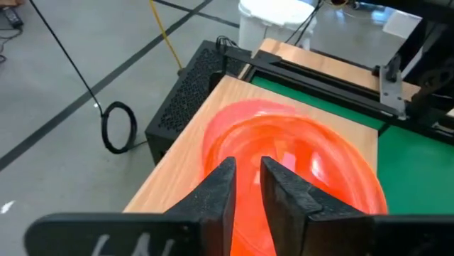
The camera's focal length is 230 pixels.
* **the pink plates at (225, 122) forward offset from the jaw tips along the gripper's pointing direction:** 10.5 cm
* **side offset from the fingertips to the pink plates at (225, 122):** Left 1.3 cm
